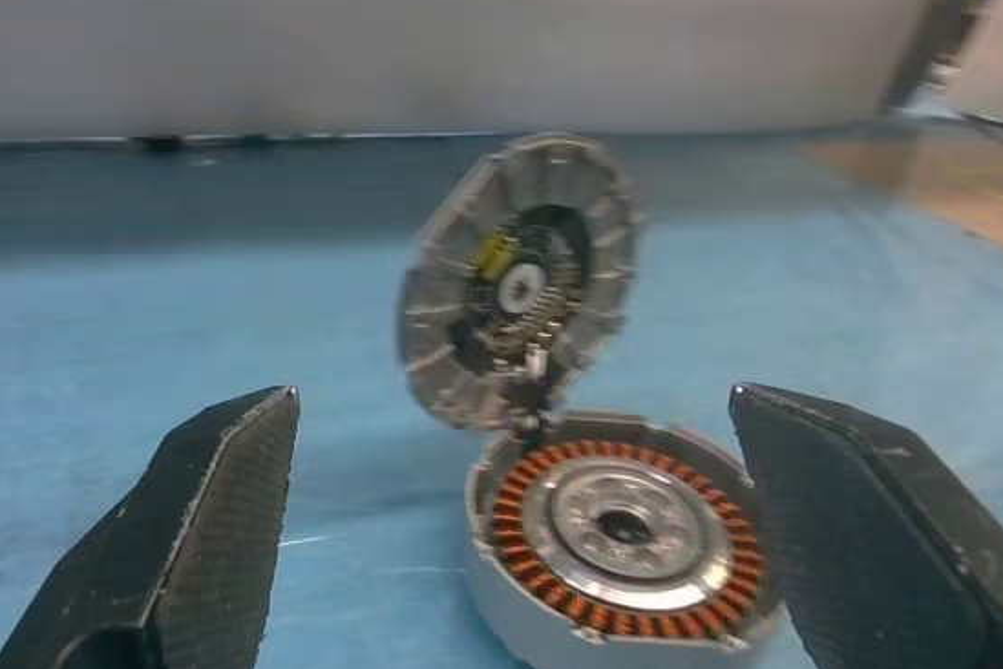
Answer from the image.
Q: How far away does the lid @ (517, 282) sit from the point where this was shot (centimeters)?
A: 22.2 centimeters
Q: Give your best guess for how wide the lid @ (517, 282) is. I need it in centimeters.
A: 9.4 centimeters
